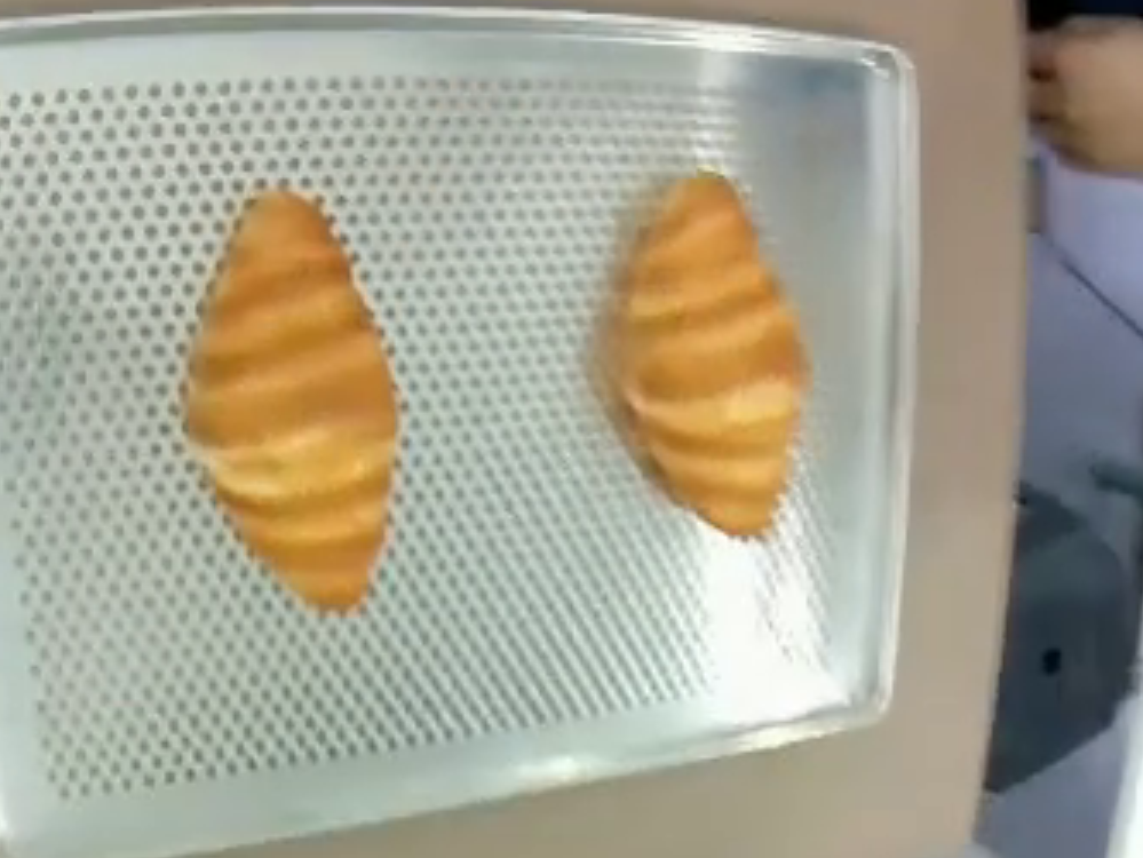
What is the length of the bread at its widest or tallest, whichever is longer? Round it.

0.14 m

Let me know the depth of the tray. Round it.

0.51 m

Estimate the bread's real width, not how big it looks in the image. Round it.

0.07 m

What's the 3D distance the tray near (458, 739) to the bread near (293, 392)? Round it.

0.17 m

